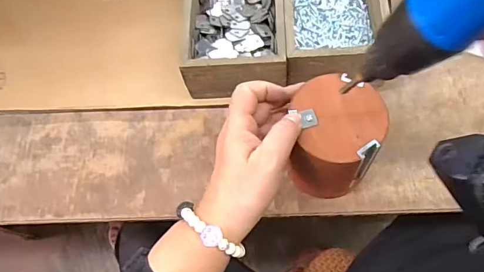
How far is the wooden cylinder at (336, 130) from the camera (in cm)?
36.0
